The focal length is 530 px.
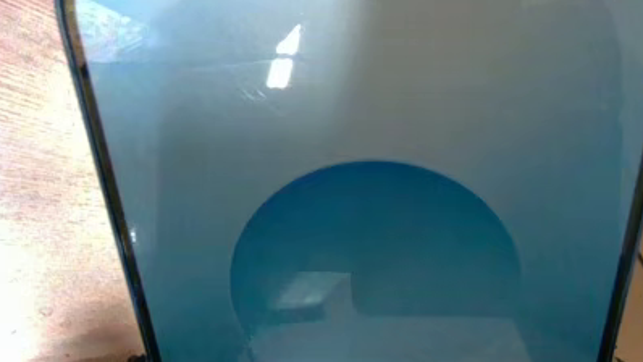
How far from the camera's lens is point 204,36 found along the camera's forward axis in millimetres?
69

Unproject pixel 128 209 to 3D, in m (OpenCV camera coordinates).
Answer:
(-0.028, 0.004, 0.081)

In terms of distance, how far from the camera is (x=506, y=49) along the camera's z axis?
0.211ft

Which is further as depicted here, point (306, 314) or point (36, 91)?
point (36, 91)

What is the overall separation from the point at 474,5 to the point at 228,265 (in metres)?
0.051

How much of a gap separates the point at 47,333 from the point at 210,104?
338 mm

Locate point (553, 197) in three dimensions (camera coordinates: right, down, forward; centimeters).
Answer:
(3.3, 0.2, 7.1)

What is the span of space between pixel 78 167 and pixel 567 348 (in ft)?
0.777

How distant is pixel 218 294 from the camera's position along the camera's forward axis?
0.278 feet

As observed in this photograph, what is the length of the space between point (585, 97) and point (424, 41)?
2.2cm

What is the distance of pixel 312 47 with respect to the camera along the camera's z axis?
68 millimetres

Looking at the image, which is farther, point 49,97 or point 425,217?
point 49,97

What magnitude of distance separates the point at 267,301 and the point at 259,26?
42 mm

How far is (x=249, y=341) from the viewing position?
8.8cm

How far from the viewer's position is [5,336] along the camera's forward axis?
33.0 centimetres

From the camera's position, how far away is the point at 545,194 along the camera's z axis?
0.071m

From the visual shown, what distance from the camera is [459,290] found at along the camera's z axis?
7.9 centimetres

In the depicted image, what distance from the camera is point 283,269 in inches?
3.22

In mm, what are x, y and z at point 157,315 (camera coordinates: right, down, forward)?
(-26, 22, 88)

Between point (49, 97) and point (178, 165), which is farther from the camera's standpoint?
point (49, 97)

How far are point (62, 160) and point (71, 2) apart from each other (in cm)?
20.0
